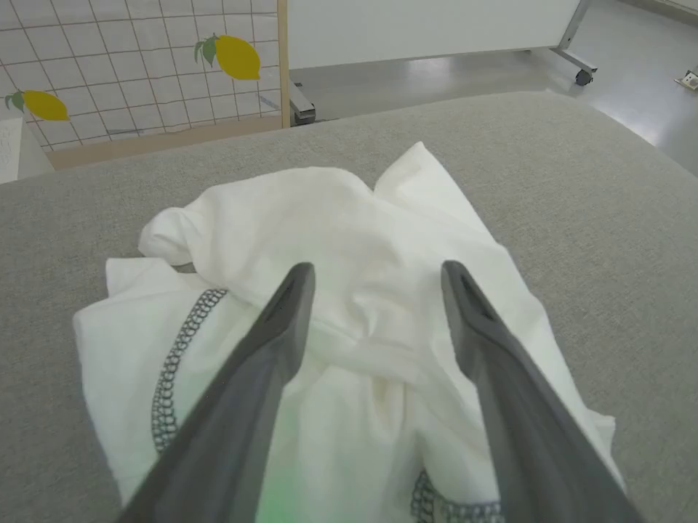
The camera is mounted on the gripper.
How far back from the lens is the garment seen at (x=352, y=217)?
14.9 cm.
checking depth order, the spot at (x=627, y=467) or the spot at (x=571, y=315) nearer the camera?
The spot at (x=627, y=467).
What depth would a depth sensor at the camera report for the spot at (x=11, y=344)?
16.8 cm.
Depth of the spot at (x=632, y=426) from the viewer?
18.0 cm.
